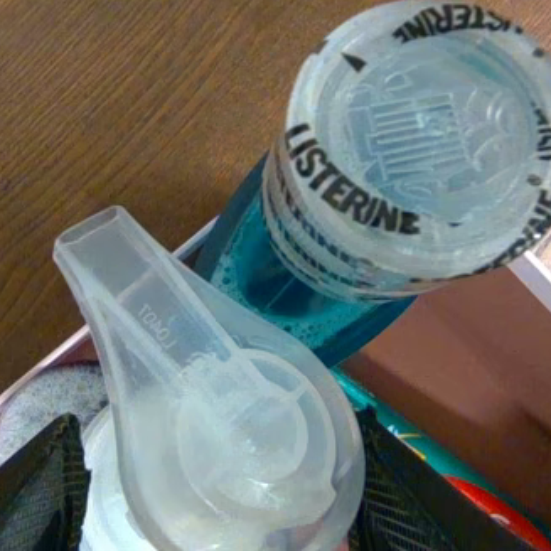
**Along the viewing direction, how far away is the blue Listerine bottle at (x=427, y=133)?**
~0.056 m

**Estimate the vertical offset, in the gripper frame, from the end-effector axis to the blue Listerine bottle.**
up 0.058 m

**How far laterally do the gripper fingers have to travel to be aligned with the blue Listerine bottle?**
right 0.023 m

